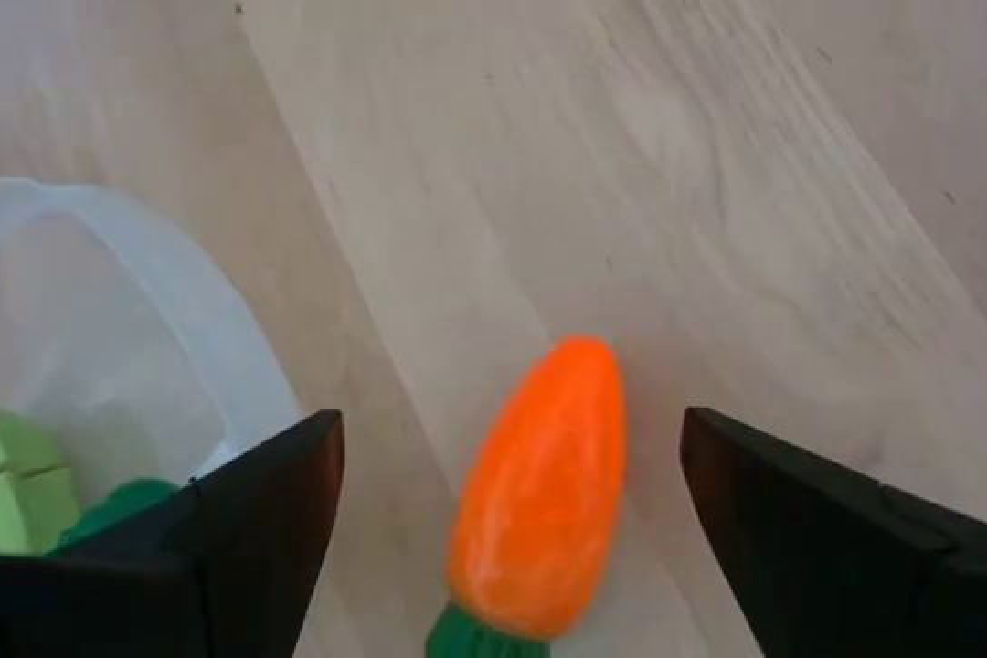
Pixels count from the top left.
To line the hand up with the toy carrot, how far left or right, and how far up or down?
right by 0.3 in, down by 1.1 in
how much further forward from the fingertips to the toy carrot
approx. 0.6 in
